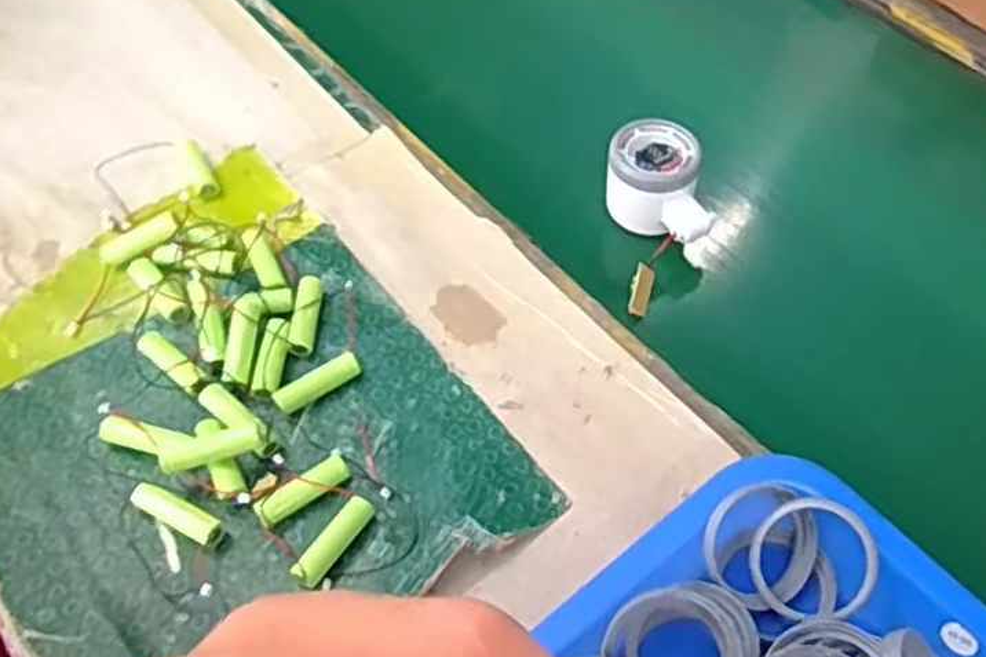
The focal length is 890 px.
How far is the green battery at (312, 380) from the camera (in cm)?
49.9
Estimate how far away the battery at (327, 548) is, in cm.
44.7
